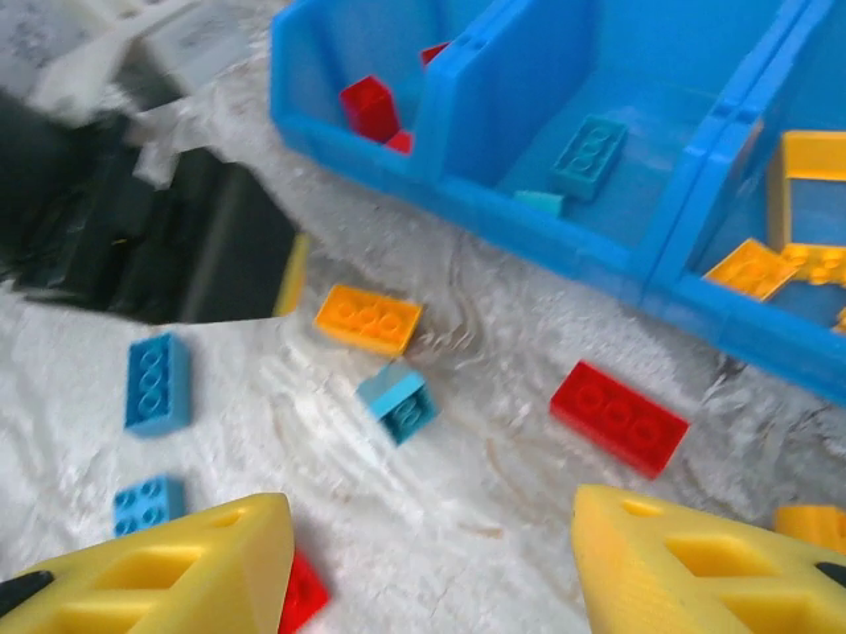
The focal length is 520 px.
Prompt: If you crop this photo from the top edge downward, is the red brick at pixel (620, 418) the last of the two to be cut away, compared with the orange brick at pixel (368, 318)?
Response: Yes.

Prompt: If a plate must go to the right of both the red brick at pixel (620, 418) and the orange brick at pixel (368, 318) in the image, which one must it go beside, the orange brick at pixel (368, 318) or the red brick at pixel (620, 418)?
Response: The red brick.

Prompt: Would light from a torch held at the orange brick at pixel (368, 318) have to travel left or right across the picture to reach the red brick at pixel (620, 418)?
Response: Right.

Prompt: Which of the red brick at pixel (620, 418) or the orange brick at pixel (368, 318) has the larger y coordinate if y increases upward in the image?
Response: The orange brick.

